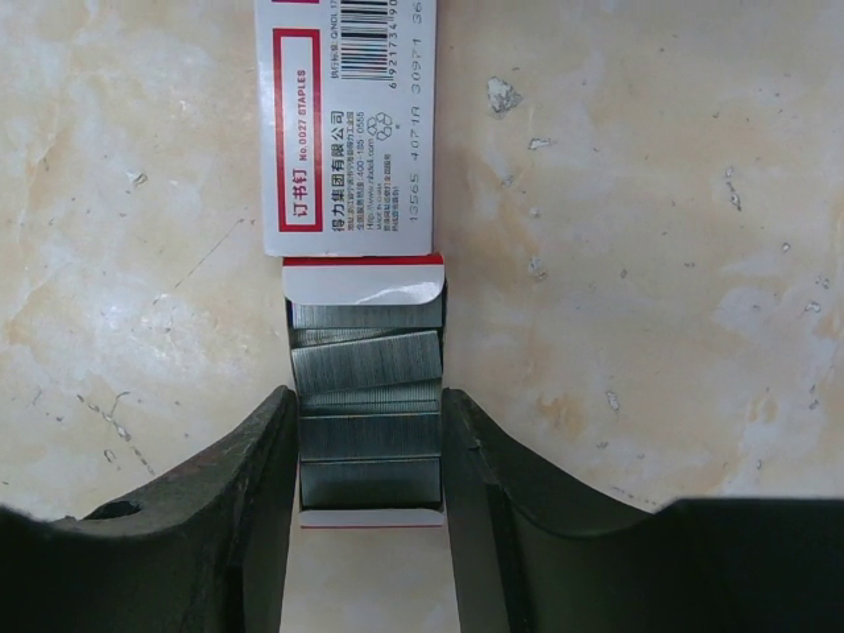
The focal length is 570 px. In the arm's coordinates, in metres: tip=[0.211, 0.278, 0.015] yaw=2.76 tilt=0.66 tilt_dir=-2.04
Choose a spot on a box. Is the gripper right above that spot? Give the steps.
Box: pixel (346, 49)
Spot straight below the gripper: (375, 399)
Error right in the image ~ -0.006 m
Error up in the image ~ 0.083 m
Image right, in the arm's axes = (cos(yaw), sin(yaw)) = (cos(2.76), sin(2.76)) = (-0.928, 0.372)
Image up, in the arm's axes = (-sin(yaw), cos(yaw)) = (-0.372, -0.928)
Move = error right * image right + error up * image up = -0.006 * (-0.928, 0.372) + 0.083 * (-0.372, -0.928) = (-0.025, -0.079) m
New position = tip + move = (0.211, 0.278) + (-0.025, -0.079) = (0.186, 0.199) m
Length of the move = sqrt((-0.025)**2 + (-0.079)**2) = 0.083 m
Lined up (within 0.02 m)? 0.083 >= 0.02, so no
